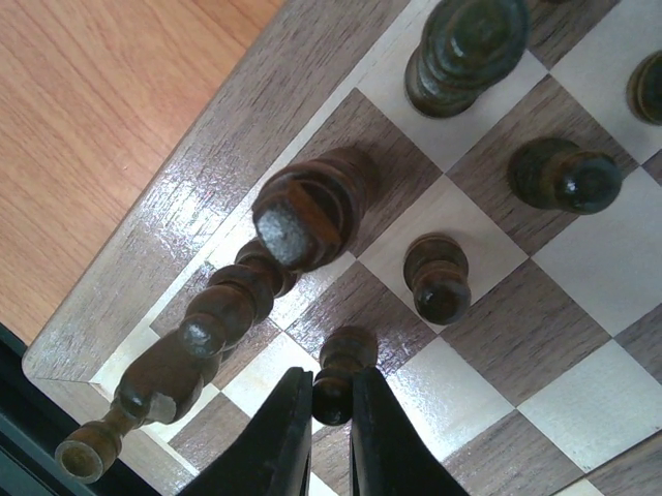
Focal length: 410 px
### Give me the range from the camera to the spot at pixel (630, 305).
1: 0.172 m
2: 0.098 m
2

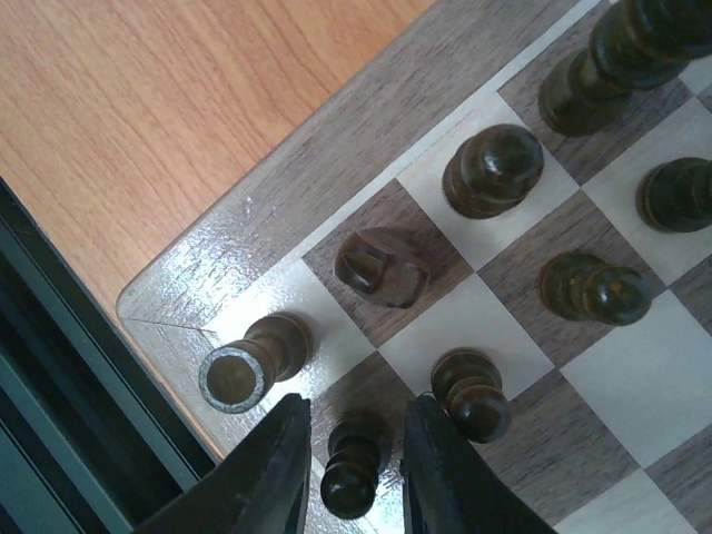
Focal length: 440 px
### Give me the range from the camera to the spot at pixel (563, 72).
1: 0.086 m
2: 0.023 m
3: 0.012 m
4: 0.045 m
1

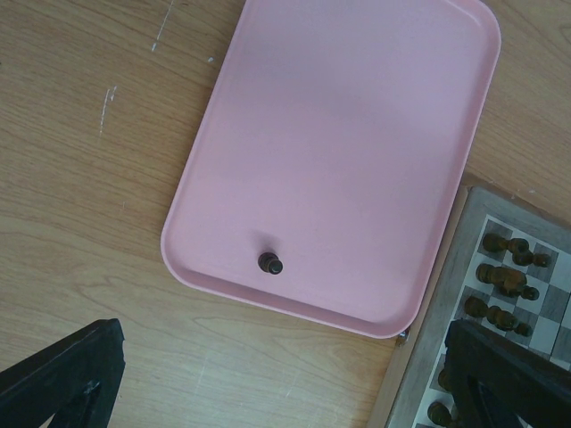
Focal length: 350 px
### Give me the range from the camera to the spot at pixel (441, 39).
1: 1.482 m
2: 0.307 m
3: 0.675 m
2

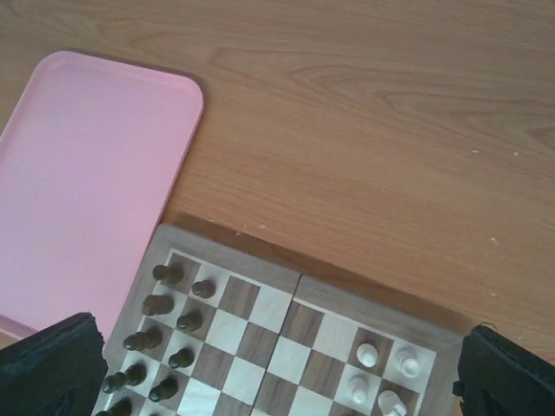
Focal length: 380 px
### Give me the range from the camera to the spot at pixel (68, 95).
1: 0.435 m
2: 0.807 m
1

